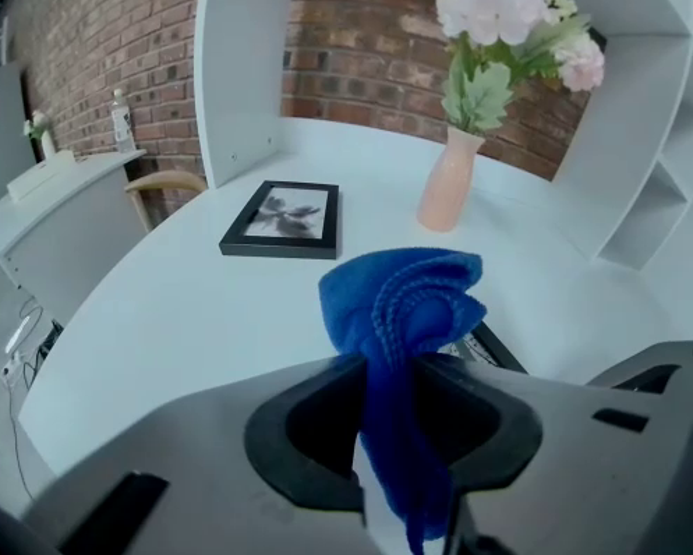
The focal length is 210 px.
The surface at (424, 269) or the surface at (261, 214), which one's closer? Answer in a sentence.

Weighing the surface at (261, 214) against the surface at (424, 269) for camera distance, the nearer is the surface at (424, 269).

Distance of the surface at (444, 117) relative to the surface at (416, 434)? Answer in a sentence.

The distance separating the surface at (416, 434) and the surface at (444, 117) is roughly 22.5 inches.

Which of the surface at (396, 155) or the surface at (446, 324) is the shorter distance from the camera? Answer in a sentence.

Weighing the surface at (396, 155) against the surface at (446, 324) for camera distance, the nearer is the surface at (446, 324).

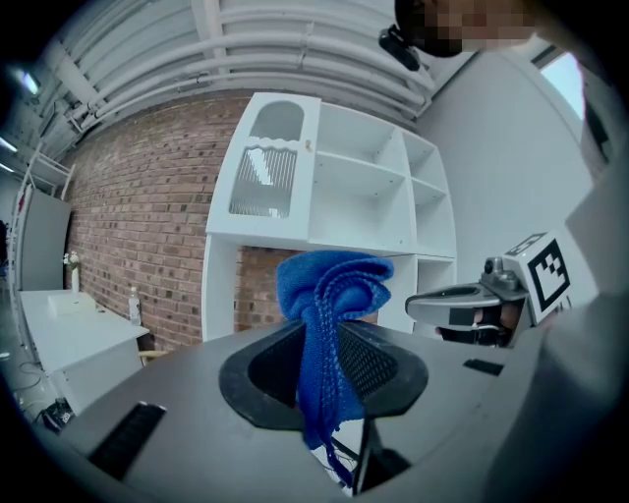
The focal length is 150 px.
The surface at (293, 305) or the surface at (424, 209), which one's closer? Answer in a sentence.

Weighing the surface at (424, 209) against the surface at (293, 305) for camera distance, the nearer is the surface at (293, 305).

Distance of the surface at (197, 154) relative to the surface at (424, 209)? Answer in a sentence.

The distance separating the surface at (424, 209) and the surface at (197, 154) is roughly 53.4 inches.

Which of the surface at (296, 307) or the surface at (197, 154) is the shorter distance from the camera? Answer in a sentence.

Weighing the surface at (296, 307) against the surface at (197, 154) for camera distance, the nearer is the surface at (296, 307).

